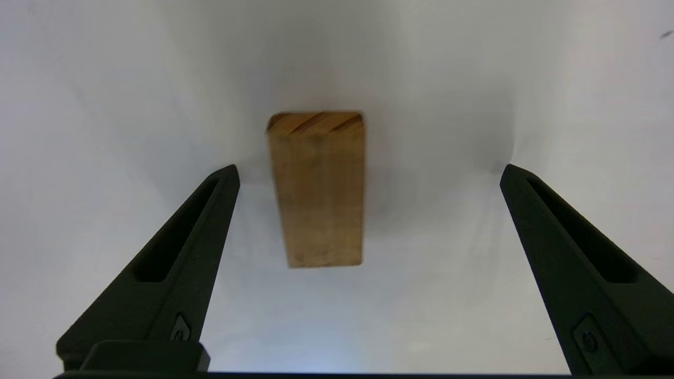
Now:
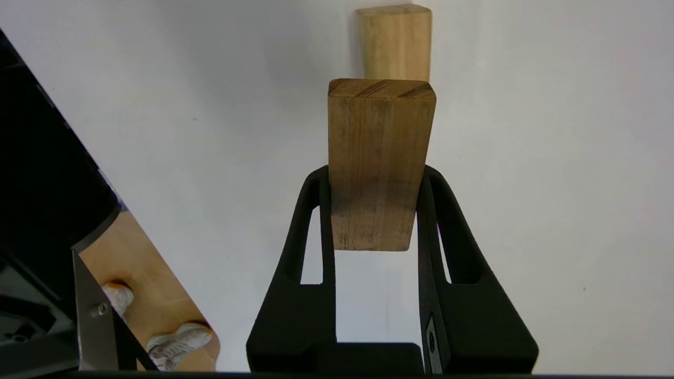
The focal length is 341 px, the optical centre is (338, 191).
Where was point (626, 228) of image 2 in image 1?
out of view
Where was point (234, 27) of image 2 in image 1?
out of view
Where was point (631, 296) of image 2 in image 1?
out of view
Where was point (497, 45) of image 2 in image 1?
out of view
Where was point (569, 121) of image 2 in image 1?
out of view
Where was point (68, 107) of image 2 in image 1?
out of view
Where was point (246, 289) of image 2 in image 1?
out of view
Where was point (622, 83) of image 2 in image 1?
out of view
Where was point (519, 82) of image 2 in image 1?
out of view
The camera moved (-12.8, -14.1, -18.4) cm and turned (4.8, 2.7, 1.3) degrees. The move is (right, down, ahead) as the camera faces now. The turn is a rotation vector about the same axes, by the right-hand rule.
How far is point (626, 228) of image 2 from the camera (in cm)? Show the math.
Match in image 1: out of view, so can't triangulate
Depth by eye ≈ 30.3 cm
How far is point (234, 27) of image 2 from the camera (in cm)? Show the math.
Match in image 1: out of view, so can't triangulate
Depth by eye ≈ 19.0 cm
